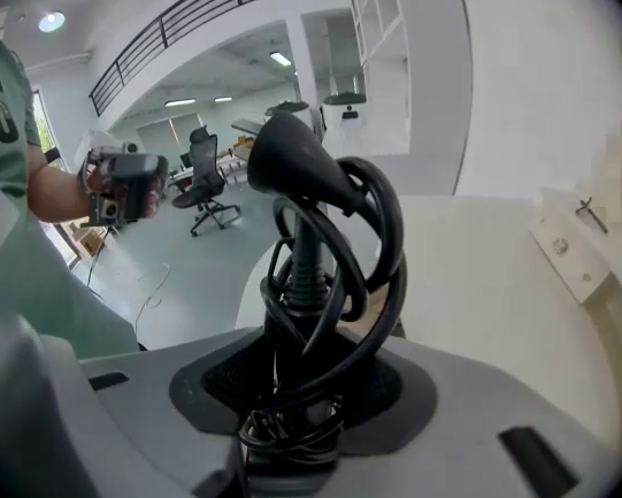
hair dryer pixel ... (301,174)
